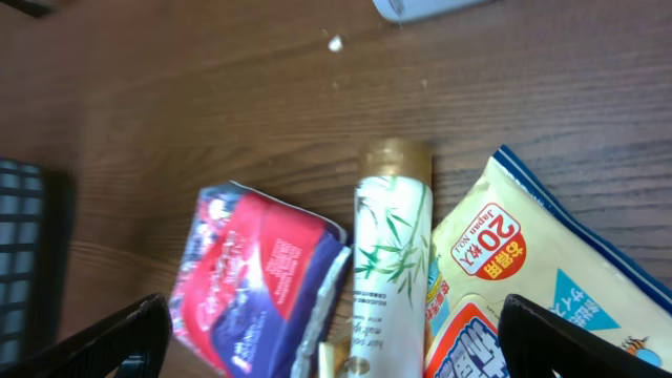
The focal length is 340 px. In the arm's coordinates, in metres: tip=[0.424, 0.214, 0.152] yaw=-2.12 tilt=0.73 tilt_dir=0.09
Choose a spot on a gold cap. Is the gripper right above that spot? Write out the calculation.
Gold cap: at (393, 156)
Spot straight below the gripper: (431, 272)
Gap right in the image ~ -0.017 m
Gap up in the image ~ 0.068 m
Image right, in the arm's axes = (cos(yaw), sin(yaw)) = (cos(-2.12), sin(-2.12)) = (-0.522, -0.853)
Image up, in the arm's axes = (-sin(yaw), cos(yaw)) = (0.853, -0.522)
Move = gap right * image right + gap up * image up = -0.017 * (-0.522, -0.853) + 0.068 * (0.853, -0.522) = (0.067, -0.021) m
New position = tip + move = (0.424, 0.214) + (0.067, -0.021) = (0.491, 0.193) m
Distance to move = sqrt(0.067**2 + (-0.021)**2) = 0.070 m
Lined up (within 0.02 m)? 0.070 >= 0.02, so no
